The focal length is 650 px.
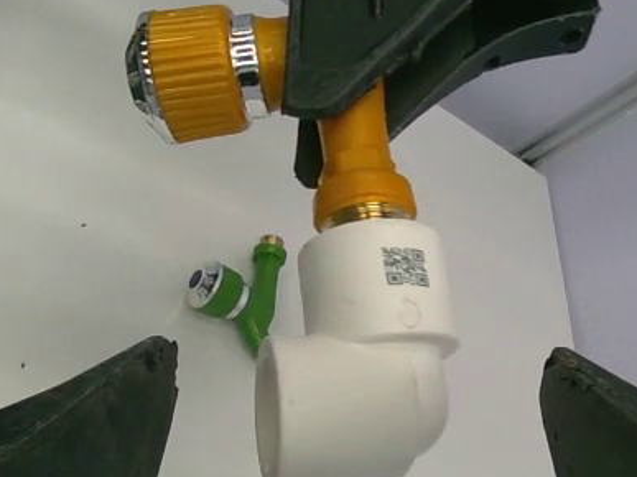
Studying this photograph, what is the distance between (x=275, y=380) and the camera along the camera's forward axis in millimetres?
132

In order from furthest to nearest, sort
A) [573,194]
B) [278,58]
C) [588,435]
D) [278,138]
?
[573,194] > [278,138] > [278,58] > [588,435]

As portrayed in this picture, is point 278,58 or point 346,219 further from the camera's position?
point 278,58

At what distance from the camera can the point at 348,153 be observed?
0.167 m

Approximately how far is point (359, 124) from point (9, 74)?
38.6 centimetres

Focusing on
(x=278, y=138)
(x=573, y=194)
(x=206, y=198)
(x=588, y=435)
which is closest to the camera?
(x=588, y=435)

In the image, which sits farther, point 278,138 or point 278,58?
point 278,138

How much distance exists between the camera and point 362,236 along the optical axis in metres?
0.145

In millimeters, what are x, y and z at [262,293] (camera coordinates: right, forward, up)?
(-42, 493, -42)

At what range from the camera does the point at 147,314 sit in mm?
453

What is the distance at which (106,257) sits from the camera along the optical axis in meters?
0.454

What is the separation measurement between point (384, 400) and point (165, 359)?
0.165ft

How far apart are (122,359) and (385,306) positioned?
0.180 ft

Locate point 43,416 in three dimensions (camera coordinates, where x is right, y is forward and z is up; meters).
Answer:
(-0.041, 0.098, -0.027)

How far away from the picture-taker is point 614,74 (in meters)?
0.829

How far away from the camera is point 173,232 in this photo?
49.5 cm

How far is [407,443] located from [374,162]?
7.1cm

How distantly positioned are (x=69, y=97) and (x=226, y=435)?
0.272m

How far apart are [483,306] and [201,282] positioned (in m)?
0.354

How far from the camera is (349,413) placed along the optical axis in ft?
0.428

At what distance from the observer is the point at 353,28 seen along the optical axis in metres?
0.174

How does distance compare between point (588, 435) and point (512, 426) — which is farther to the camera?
point (512, 426)

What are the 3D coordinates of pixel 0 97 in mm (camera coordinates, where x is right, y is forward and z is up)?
(-216, 461, 95)
